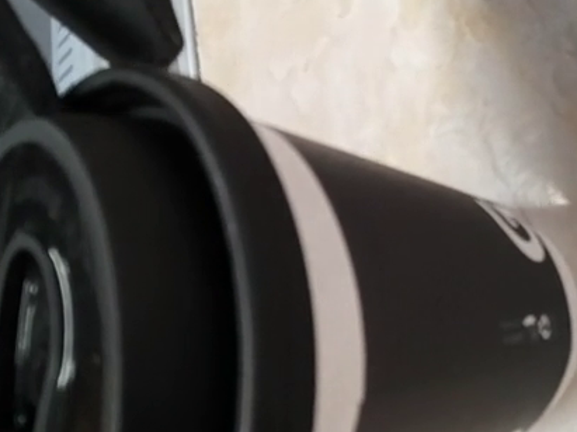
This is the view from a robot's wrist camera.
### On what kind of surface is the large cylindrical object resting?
It is resting on a pale, cream-coloured surface.

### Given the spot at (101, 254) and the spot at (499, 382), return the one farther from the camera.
the spot at (499, 382)

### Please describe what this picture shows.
The picture shows a close, somewhat blurry view of a black lidded cup with a pale band, lying on its side on a cream-coloured surface.

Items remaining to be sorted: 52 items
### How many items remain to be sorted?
52 items

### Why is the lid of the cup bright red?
The lid is black, not red.

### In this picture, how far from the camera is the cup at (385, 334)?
9.6 centimetres

